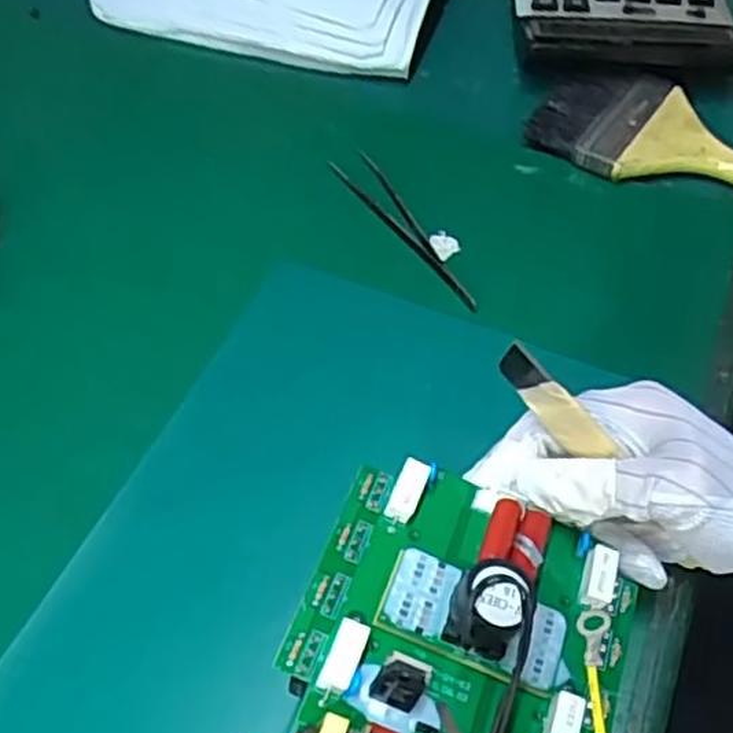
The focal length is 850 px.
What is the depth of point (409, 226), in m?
0.459
